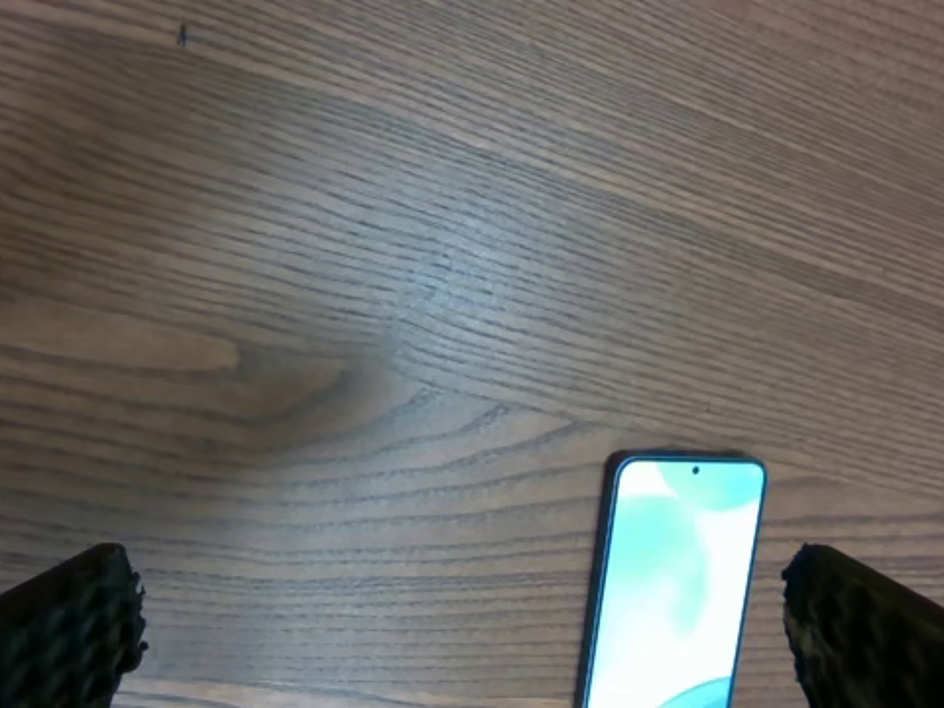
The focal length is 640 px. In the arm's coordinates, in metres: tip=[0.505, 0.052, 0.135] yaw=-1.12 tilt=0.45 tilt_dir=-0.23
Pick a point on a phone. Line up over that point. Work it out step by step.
Phone: pixel (681, 502)
Going straight down, the gripper lands at: (326, 407)
Gap right in the picture ~ 0.144 m
Gap up in the picture ~ -0.045 m
Picture right, in the arm's axes = (cos(yaw), sin(yaw)) = (cos(-1.12), sin(-1.12)) = (0.436, -0.900)
Picture up, in the arm's axes = (-sin(yaw), cos(yaw)) = (0.900, 0.436)
Move = gap right * picture right + gap up * picture up = 0.144 * (0.436, -0.900) + (-0.045) * (0.900, 0.436) = (0.022, -0.149) m
Goal = tip + move = (0.505, 0.052) + (0.022, -0.149) = (0.527, -0.097) m
Distance to move = sqrt(0.022**2 + (-0.149)**2) = 0.151 m
Lined up to begin with (within 0.02 m)? 0.151 >= 0.02, so no
